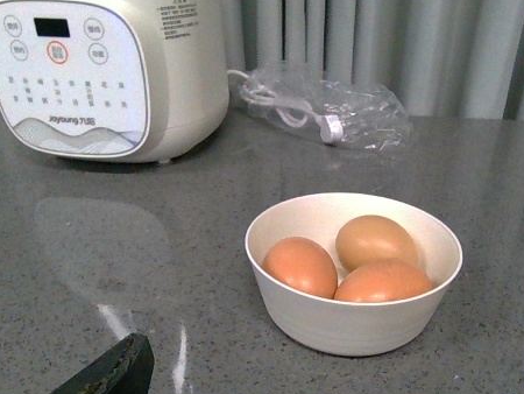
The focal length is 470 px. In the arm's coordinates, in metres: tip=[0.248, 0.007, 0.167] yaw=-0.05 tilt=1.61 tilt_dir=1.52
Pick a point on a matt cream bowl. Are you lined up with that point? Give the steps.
Matt cream bowl: pixel (354, 316)
Going straight down, the gripper lands: below the picture
Gap right in the picture: about 0.019 m
Gap up in the picture: about 0.098 m
Picture right, in the arm's axes = (cos(yaw), sin(yaw)) = (cos(-0.05), sin(-0.05)) = (0.999, -0.050)
Picture up, in the arm's axes = (-sin(yaw), cos(yaw)) = (0.050, 0.999)
Move = gap right * picture right + gap up * picture up = 0.019 * (0.999, -0.050) + 0.098 * (0.050, 0.999) = (0.024, 0.097) m
Goal = tip + move = (0.248, 0.007) + (0.024, 0.097) = (0.272, 0.104) m
Distance to move = sqrt(0.024^2 + 0.097^2) = 0.100 m
Lined up (within 0.02 m)? 0.100 >= 0.02, so no
